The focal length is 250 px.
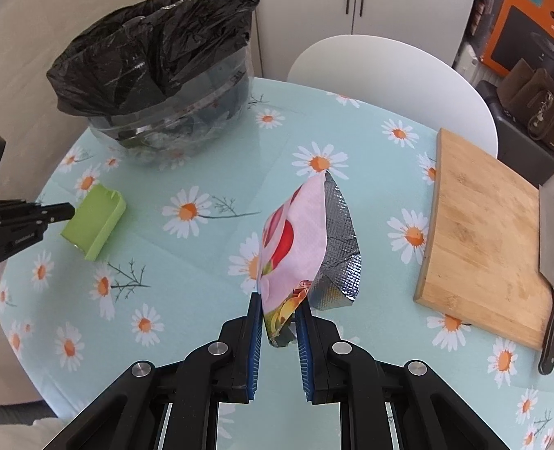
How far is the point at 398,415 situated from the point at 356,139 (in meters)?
0.300

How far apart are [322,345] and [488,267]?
0.799 ft

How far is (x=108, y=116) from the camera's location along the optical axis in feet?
0.615

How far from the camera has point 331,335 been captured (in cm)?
8.5

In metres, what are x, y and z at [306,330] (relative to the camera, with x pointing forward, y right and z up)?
(0.087, 0.011, -0.039)

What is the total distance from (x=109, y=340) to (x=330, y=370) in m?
0.249

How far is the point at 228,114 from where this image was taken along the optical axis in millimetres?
274

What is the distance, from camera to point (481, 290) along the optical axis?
188mm

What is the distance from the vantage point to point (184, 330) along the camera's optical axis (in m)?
0.209

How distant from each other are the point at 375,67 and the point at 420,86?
0.082 meters

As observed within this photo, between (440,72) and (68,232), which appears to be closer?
(68,232)

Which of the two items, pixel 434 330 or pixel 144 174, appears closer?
pixel 434 330

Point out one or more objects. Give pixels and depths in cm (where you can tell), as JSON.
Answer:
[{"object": "steel-bladed knife", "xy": [552, 269]}, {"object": "pale wooden board", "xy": [496, 236]}, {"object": "smooth daisy-print tablecloth", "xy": [201, 269], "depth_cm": 23.4}, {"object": "snack packet", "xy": [299, 253], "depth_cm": 10.4}, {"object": "crinkled black plastic liner", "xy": [152, 52], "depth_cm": 14.3}]

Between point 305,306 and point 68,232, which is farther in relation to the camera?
point 68,232

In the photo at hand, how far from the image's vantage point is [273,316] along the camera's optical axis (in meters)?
0.098

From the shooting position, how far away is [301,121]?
0.314m

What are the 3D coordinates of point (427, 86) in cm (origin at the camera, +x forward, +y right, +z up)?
(31.4, 24.7, 23.3)

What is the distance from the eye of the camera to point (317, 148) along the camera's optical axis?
0.291m
